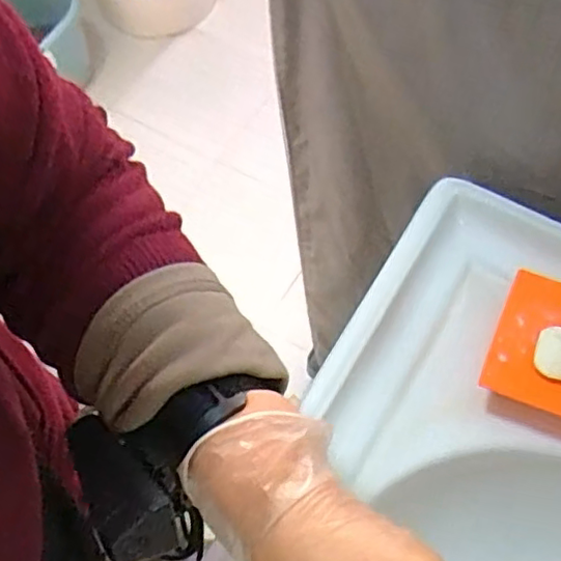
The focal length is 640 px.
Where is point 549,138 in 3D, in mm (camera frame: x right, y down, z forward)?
(202, -105, 487)

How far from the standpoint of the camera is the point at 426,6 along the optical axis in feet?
1.534

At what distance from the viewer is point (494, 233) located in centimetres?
48.9

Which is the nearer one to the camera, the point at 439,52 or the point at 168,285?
the point at 168,285

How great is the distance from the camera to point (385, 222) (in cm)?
68.6

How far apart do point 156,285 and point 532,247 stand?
0.308 m

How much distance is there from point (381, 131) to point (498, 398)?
27.8 cm

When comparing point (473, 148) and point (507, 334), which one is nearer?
point (507, 334)

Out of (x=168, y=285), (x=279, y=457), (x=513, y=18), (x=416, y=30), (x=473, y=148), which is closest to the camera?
(x=279, y=457)

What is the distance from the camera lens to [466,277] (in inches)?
19.23

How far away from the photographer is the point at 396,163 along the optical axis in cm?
62.3

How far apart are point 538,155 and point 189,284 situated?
327mm

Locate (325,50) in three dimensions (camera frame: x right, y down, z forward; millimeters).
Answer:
(40, -185, 569)

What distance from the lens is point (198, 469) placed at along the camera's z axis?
0.267 meters

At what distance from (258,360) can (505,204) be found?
289 millimetres

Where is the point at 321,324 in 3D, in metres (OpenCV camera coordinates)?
(0.067, 0.070, 1.002)

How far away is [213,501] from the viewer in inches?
10.49

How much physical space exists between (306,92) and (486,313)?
27.2 centimetres

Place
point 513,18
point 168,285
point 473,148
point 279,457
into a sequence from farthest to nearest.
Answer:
point 473,148 → point 513,18 → point 168,285 → point 279,457

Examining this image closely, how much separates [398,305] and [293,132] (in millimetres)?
251

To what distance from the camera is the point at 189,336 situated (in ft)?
0.939

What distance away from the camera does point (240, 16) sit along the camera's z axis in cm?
169.8

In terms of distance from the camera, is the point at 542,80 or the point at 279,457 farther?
the point at 542,80
